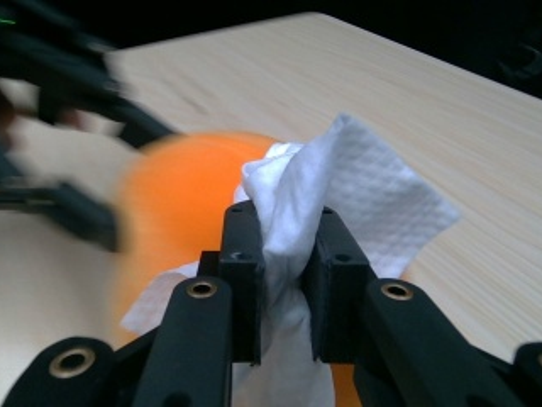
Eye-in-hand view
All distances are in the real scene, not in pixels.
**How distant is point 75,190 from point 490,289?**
23.9 cm.

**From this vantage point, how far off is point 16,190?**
12.4 cm.

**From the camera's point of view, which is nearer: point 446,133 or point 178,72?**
Point 446,133.

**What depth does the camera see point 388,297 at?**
6.7 cm.

